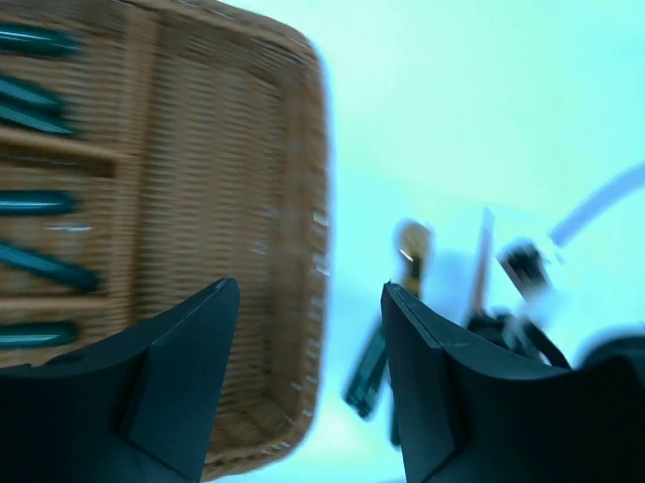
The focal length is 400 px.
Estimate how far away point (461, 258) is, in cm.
41.9
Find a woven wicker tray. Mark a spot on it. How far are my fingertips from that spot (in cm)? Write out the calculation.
Where the fingertips would meet: pixel (306, 289), depth ≈ 14.9 cm
Woven wicker tray: pixel (196, 166), depth ≈ 28.8 cm
Ahead = object depth - fingertip depth = 28.8 - 14.9 = 13.9 cm
Right of the fingertips ≈ -8.6 cm
Down from the fingertips ≈ -7.4 cm
Total distance = sqrt(ahead^2 + right^2 + down^2) = sqrt(13.9^2 + (-8.6)^2 + (-7.4)^2) = 17.9 cm
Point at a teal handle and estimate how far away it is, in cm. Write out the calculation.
Pixel: (18, 37)
Edge pixels: (36, 55), (40, 27)
Apparent size = sqrt((40 - 36)^2 + (55 - 27)^2) = 28 px
Actual size ≈ 1.6 cm
Distance from the camera = focal length * actual size / apparent size = 400 * 1.6 / 28 = 22.9 cm
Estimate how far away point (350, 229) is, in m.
0.356
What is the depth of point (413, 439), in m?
0.097
